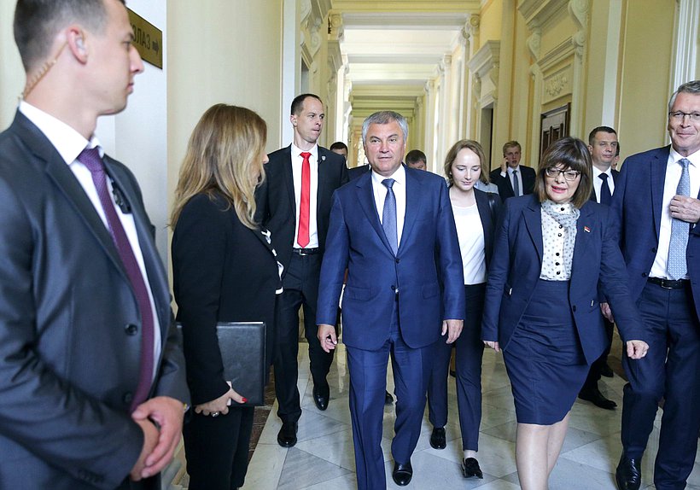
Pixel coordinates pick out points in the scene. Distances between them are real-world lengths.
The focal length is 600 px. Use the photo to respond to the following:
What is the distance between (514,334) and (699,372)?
1.00 m

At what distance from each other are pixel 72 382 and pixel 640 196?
9.13 feet

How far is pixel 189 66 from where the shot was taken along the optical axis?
3.20 m

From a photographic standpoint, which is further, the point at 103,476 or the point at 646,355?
the point at 646,355

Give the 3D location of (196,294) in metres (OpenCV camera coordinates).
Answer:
(-0.47, 0.15, 1.85)

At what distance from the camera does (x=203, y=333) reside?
1.80 m

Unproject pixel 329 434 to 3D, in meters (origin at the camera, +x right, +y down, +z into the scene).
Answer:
(-0.13, 1.17, 3.68)

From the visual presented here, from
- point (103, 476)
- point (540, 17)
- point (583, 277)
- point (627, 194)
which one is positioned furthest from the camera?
point (540, 17)

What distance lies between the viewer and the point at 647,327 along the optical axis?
2939 millimetres

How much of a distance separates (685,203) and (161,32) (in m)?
2.46

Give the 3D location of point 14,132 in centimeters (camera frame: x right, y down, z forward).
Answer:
(-61, -20, 109)

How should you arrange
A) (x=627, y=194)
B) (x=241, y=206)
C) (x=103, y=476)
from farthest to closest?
(x=627, y=194) > (x=241, y=206) > (x=103, y=476)

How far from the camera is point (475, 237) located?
10.9 feet

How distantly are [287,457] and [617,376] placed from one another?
9.36ft

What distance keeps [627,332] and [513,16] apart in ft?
30.3

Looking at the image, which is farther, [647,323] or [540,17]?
[540,17]

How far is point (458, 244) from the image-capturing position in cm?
302

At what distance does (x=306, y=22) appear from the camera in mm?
7801

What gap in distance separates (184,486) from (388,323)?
1.33m

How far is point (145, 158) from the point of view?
240 cm

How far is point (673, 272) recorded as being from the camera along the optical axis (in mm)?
2865

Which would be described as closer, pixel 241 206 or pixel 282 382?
pixel 241 206

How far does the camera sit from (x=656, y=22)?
5.75 m
